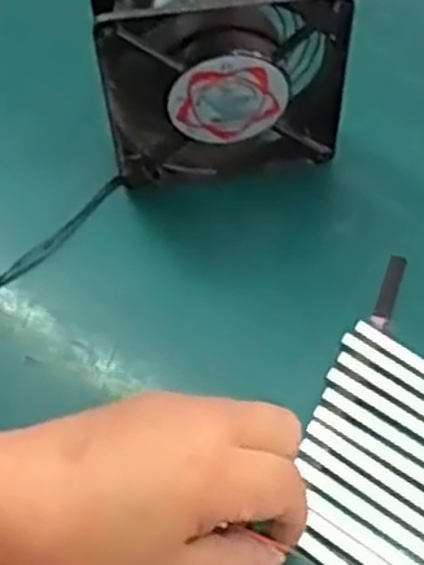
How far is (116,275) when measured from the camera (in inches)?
18.32

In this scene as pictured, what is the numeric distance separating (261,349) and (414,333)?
0.256 ft

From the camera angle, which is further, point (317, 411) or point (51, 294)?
point (51, 294)

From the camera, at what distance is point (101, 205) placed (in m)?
0.49

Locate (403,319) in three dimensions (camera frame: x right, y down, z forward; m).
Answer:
(0.098, 0.019, 0.445)

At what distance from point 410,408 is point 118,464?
0.16m

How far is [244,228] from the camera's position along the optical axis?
0.48 m

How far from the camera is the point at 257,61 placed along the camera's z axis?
1.407ft

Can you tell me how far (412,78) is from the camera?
0.54m

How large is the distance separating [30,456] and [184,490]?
0.06 metres

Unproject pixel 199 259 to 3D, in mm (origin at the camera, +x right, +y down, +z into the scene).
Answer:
(-7, -12, 474)

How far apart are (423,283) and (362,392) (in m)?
0.07

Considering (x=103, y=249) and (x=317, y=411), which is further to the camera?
(x=103, y=249)

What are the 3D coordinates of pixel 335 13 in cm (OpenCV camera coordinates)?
(5.8, -12.5, 40.8)

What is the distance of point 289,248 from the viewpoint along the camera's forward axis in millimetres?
474

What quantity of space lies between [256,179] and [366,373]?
0.454 feet

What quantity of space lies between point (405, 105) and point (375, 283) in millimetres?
129

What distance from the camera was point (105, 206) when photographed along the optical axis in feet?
1.61

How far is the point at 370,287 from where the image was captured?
1.490ft

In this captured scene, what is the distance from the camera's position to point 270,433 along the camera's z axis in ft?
1.13
